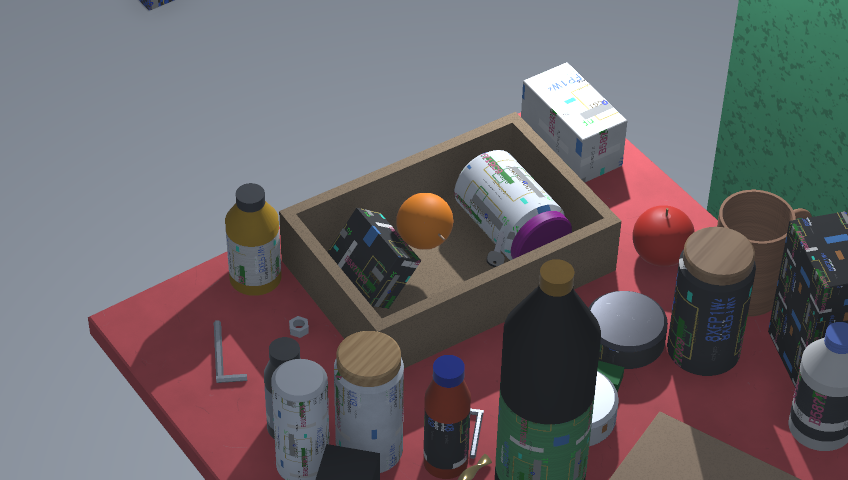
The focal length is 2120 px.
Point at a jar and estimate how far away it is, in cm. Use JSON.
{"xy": [509, 204], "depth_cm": 224.4}
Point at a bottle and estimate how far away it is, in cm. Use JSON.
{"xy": [547, 382], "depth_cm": 189.1}
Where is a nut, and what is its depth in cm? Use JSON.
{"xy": [298, 322], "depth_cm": 221.8}
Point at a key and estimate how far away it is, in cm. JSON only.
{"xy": [496, 253], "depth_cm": 222.1}
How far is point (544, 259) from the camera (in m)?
2.197
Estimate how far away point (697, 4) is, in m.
4.025
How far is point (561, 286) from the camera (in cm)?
184.4
